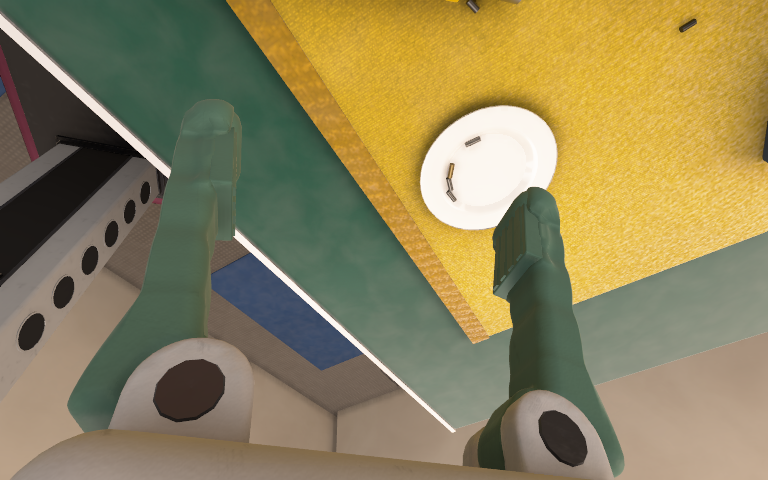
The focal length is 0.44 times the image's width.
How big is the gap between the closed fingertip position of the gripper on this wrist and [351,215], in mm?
304

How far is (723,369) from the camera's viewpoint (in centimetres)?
144.7

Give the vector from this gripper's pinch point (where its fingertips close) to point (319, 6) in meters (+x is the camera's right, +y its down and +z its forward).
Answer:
(-0.052, -0.169, 0.156)

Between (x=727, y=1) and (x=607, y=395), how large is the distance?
5.657 feet

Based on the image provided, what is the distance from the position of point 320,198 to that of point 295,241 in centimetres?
7.4

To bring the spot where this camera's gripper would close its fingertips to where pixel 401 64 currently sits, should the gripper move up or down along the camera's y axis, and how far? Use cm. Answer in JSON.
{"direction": "up", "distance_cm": 13.7}

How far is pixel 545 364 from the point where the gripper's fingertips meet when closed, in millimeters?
83

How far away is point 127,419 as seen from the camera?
0.048 metres

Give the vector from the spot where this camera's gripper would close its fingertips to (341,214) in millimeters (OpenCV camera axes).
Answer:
(-52, -8, 299)

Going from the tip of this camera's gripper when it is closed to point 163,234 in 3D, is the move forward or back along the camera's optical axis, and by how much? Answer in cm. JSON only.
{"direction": "back", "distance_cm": 5.9}

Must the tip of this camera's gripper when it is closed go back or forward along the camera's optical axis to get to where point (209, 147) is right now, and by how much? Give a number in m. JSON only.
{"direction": "back", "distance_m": 0.035}

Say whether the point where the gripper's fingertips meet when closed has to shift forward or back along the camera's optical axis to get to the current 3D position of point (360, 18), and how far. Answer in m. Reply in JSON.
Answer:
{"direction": "forward", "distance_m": 0.163}

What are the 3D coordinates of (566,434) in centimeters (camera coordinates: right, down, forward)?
(3.3, 3.6, 6.4)

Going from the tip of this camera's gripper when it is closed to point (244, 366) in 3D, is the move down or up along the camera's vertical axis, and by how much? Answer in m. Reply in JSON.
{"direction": "down", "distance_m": 0.044}

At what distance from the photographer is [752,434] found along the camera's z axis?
4.218ft

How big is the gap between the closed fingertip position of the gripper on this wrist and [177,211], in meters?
0.073

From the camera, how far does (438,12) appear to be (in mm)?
298

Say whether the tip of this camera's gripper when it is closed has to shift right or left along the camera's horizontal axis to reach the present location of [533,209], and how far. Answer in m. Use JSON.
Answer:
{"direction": "right", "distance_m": 0.054}

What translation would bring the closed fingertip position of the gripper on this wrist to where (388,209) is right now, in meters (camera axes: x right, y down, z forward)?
(0.006, -0.013, 0.283)

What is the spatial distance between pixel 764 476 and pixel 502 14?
5.937ft
